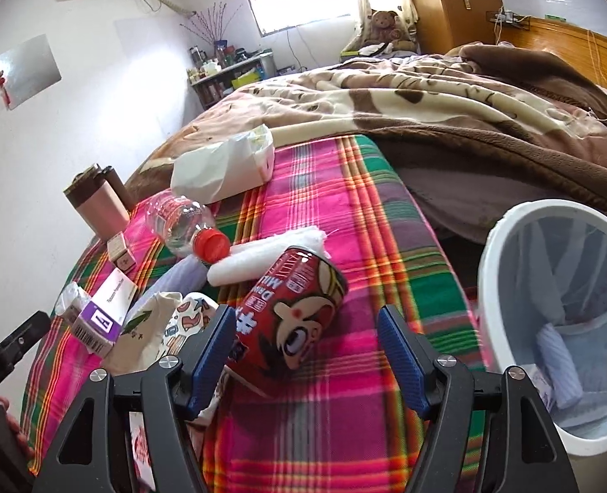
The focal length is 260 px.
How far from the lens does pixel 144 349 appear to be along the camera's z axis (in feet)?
0.566

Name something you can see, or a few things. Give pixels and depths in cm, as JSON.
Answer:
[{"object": "plaid cloth", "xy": [352, 450], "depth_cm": 10.8}, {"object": "red can", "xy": [291, 321], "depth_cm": 13.3}]

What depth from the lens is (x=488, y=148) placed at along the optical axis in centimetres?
33.7

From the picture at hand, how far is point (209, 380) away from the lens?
0.249ft

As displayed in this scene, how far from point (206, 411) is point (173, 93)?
2.279m

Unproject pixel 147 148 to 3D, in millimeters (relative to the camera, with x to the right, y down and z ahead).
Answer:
(-1063, -668, 1458)

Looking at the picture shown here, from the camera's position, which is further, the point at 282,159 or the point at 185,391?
the point at 282,159

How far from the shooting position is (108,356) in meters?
0.146

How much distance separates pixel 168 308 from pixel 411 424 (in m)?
0.184

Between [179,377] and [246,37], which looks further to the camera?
[246,37]

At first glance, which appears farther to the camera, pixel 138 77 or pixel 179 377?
pixel 138 77

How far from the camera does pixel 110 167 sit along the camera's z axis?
1.090ft

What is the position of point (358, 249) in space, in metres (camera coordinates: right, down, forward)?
(0.045, 0.002, 0.210)

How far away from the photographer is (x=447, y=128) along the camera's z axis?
0.364m

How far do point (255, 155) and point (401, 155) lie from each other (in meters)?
0.244

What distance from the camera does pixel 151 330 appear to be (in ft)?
0.582

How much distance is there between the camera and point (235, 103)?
105.3 centimetres

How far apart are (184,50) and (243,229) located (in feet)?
8.399
